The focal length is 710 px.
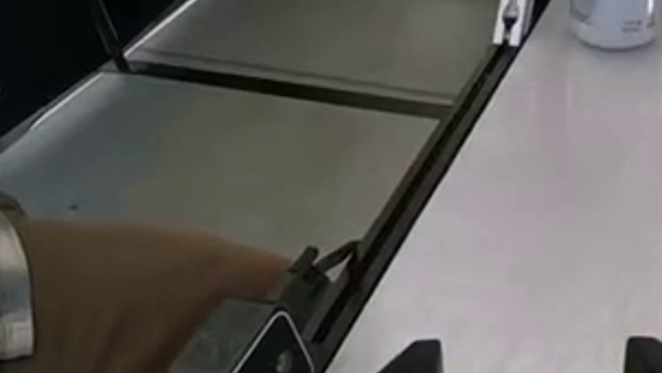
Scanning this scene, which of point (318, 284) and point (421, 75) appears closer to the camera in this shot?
point (318, 284)

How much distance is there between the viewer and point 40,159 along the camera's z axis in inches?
78.46

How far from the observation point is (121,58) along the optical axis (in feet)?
7.596

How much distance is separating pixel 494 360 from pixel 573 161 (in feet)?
0.471

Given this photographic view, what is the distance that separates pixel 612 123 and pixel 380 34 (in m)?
1.821

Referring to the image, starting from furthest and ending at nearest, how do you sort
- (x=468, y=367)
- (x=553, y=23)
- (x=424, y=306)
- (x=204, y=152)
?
1. (x=204, y=152)
2. (x=553, y=23)
3. (x=424, y=306)
4. (x=468, y=367)

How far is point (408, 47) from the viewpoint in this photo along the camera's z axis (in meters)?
2.026

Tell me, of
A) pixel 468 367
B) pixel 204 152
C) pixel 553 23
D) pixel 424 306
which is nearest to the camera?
pixel 468 367

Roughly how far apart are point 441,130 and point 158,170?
58.88 inches

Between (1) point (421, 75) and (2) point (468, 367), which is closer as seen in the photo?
(2) point (468, 367)

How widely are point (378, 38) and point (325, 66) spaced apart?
0.194 meters

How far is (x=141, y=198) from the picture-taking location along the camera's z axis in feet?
5.834

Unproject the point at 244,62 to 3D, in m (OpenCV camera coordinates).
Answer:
(-0.235, -0.352, 2.189)

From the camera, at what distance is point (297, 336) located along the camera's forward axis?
0.922ft

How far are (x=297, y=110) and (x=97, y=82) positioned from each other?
671mm

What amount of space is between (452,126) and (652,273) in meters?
0.166

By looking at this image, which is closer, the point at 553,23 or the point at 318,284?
the point at 318,284

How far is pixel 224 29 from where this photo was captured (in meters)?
2.392

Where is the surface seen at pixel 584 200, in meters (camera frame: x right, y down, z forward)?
(0.133, 0.007, 0.359)

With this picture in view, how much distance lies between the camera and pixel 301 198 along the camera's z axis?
1.648 meters

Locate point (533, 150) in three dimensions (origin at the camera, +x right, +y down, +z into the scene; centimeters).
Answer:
(11.6, -2.1, 39.9)

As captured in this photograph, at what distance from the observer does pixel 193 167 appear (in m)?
1.833

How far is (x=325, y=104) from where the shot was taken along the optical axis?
1.943 meters
